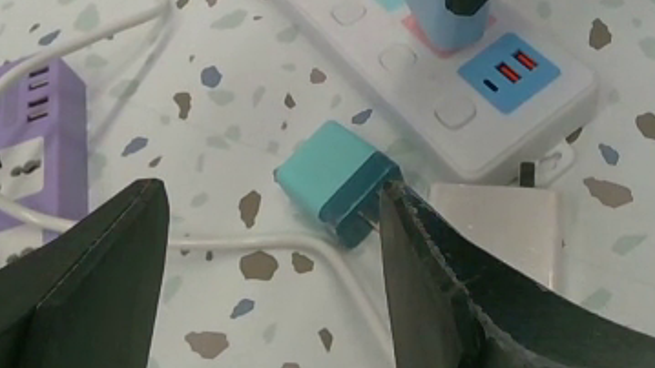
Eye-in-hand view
With x increasing toward the image's left edge, which of the blue plug located at (332, 173) or the white power strip located at (491, 104) has the smaller x?
The white power strip
If only the right half of the picture were kept, would the white power strip located at (491, 104) be cropped out?
No
